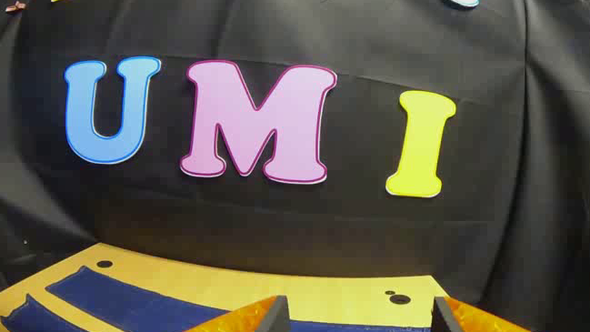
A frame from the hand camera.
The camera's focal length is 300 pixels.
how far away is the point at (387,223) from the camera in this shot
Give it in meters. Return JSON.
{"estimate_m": 0.708}
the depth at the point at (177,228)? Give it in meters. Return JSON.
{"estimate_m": 0.708}
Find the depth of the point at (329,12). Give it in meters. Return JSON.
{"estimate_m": 0.627}
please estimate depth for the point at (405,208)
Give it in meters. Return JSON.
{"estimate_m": 0.703}
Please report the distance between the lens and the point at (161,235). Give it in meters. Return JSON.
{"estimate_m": 0.713}
